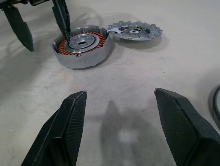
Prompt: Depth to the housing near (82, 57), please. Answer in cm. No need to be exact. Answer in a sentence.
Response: The distance from the camera to the housing near (82, 57) is 15 cm.

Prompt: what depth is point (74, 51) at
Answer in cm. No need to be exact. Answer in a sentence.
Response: From the lens, point (74, 51) is about 16 cm away.

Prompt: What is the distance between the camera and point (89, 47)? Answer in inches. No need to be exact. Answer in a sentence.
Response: Relative to the camera, point (89, 47) sits at a depth of 6 in.

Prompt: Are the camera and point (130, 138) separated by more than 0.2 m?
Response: No.

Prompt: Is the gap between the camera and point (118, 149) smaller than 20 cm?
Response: Yes.

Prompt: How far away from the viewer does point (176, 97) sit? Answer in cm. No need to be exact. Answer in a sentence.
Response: From where the picture was taken, point (176, 97) is about 7 cm away.

